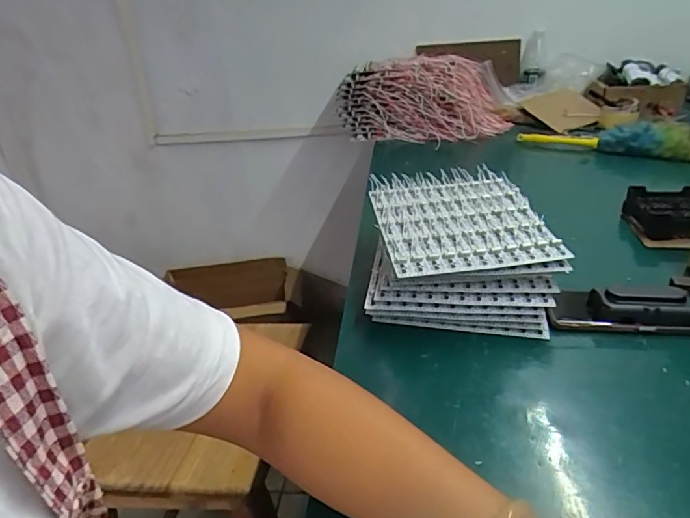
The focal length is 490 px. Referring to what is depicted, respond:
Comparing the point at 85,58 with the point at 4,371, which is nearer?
the point at 4,371

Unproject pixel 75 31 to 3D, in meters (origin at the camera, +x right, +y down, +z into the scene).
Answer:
(-0.738, -0.627, 1.420)

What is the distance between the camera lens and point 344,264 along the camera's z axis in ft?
5.80

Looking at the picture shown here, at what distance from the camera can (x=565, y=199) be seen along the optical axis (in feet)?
3.80

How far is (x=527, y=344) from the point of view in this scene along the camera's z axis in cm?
52.0

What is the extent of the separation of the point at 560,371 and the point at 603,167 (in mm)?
743

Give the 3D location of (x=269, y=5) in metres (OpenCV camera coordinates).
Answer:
(-0.199, -0.680, 1.340)

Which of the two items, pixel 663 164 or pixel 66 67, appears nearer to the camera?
pixel 663 164

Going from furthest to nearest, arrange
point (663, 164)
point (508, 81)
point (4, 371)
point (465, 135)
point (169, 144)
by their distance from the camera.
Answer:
point (169, 144)
point (508, 81)
point (465, 135)
point (663, 164)
point (4, 371)

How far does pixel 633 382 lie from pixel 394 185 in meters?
0.41

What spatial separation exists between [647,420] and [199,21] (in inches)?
57.40

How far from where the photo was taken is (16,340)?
206mm

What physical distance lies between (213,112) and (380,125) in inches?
23.23

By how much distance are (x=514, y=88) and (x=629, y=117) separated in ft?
1.21

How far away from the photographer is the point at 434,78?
1.20m

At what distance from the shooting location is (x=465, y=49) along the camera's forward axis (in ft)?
4.44

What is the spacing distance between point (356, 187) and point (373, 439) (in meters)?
1.39

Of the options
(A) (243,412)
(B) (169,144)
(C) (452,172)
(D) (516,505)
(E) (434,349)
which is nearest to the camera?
(D) (516,505)

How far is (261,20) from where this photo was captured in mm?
1377

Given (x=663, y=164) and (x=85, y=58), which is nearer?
(x=663, y=164)

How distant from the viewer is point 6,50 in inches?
56.06

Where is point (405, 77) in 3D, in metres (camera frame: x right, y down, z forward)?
(0.154, -0.457, 1.229)

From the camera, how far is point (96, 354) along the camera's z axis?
0.26 m
